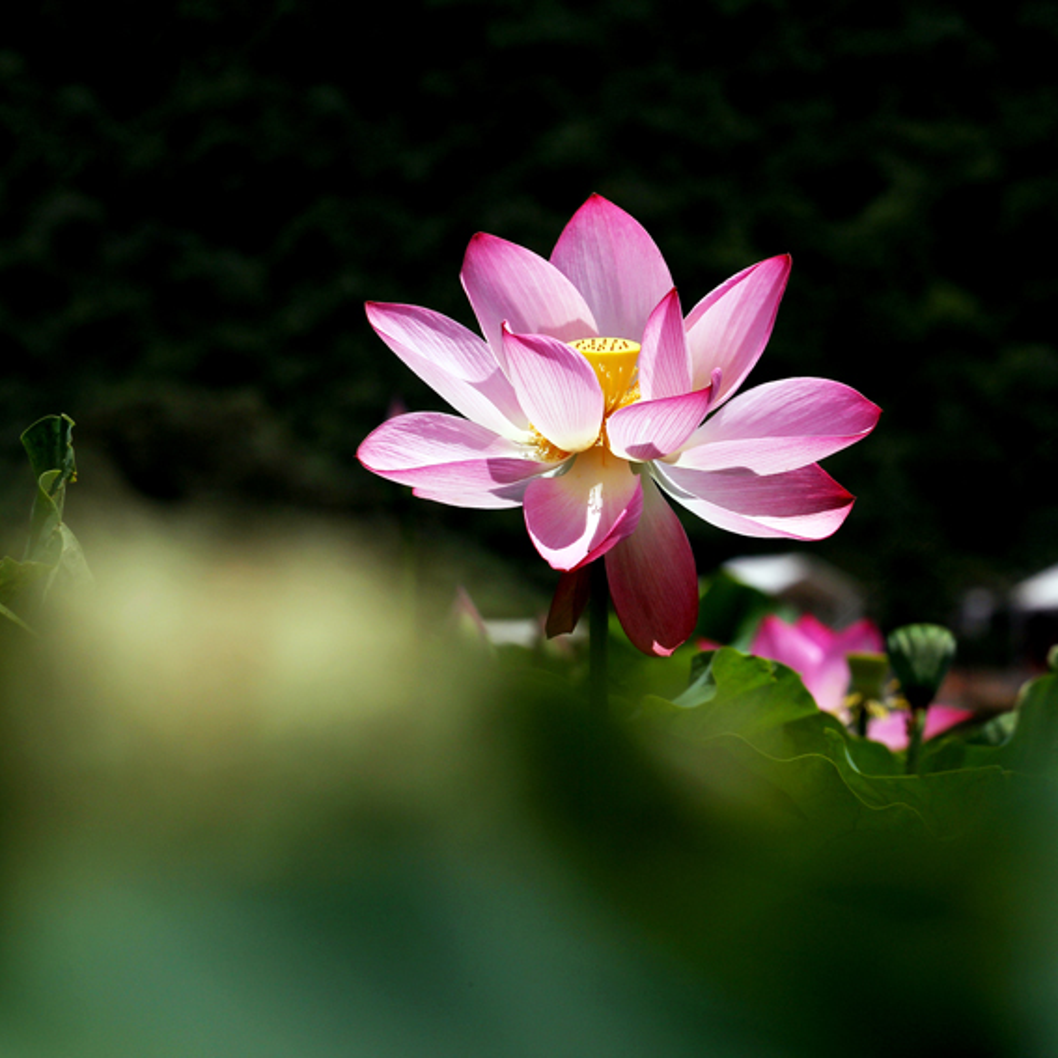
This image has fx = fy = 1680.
Question: checking depth order, the pink lotus flower at (614, 413) or the spot at (976, 905) nearer the camera?
A. the pink lotus flower at (614, 413) B. the spot at (976, 905)
Answer: B

Question: Looking at this photo, is the spot at (25, 801) farther from the camera than the spot at (708, 454)?
A. Yes B. No
Answer: B

Question: Give me the range from the camera to the spot at (0, 805).
A. 0.893 meters B. 0.458 meters
Answer: B

